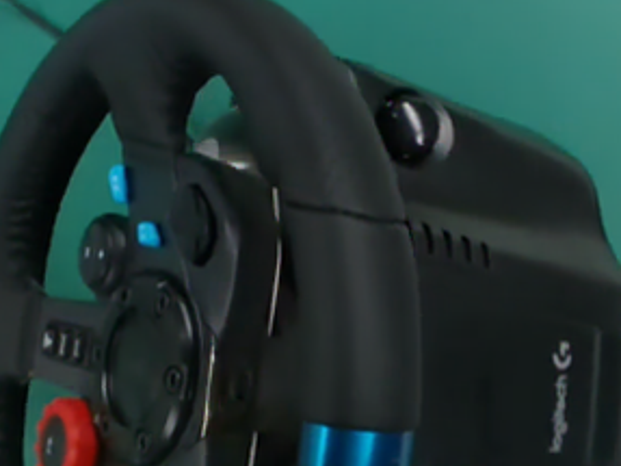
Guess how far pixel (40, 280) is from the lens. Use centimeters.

43

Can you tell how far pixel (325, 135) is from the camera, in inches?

10

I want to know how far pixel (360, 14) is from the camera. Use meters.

0.52

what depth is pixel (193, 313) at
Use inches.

13

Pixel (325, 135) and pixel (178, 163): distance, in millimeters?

88

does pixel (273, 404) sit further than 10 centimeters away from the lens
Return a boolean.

True

